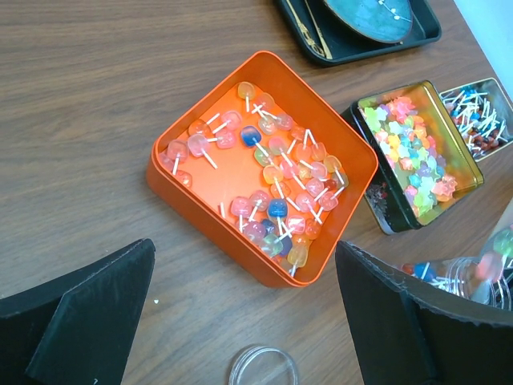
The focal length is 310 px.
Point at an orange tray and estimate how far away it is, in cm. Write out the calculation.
Pixel: (237, 176)
Opposite edges: (209, 238), (330, 107)
Apparent size = sqrt((330 - 209)**2 + (238 - 107)**2) = 178 px
True size ~ 19.3 cm
Depth = focal length * true size / apparent size = 310 * 19.3 / 178 = 33.6 cm
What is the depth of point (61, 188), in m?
0.265
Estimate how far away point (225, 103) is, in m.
0.354
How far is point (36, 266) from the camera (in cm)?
24.3
